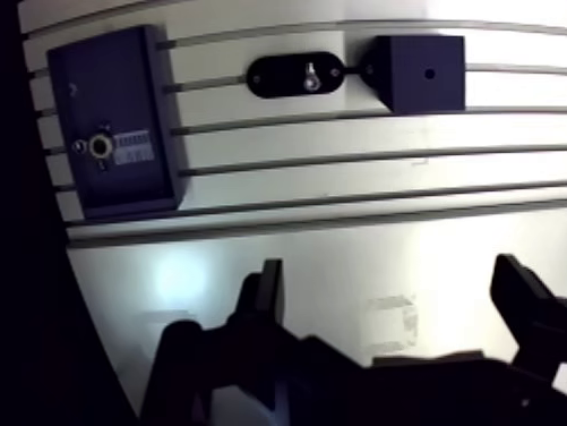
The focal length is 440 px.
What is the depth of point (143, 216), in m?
0.51
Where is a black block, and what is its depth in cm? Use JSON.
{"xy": [412, 64], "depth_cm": 38.0}
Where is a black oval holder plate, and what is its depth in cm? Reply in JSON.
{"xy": [277, 73], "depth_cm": 43.6}
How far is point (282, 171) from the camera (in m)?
0.49
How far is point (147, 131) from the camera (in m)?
0.46
